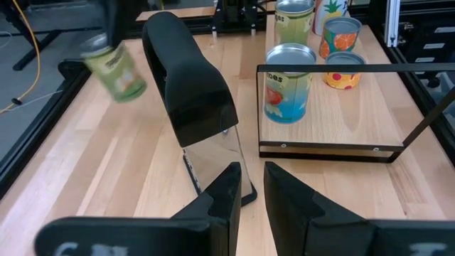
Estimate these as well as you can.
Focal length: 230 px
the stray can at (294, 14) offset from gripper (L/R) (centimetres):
9.7 right
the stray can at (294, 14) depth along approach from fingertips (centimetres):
32.7
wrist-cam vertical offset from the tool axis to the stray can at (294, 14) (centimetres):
10.6 up
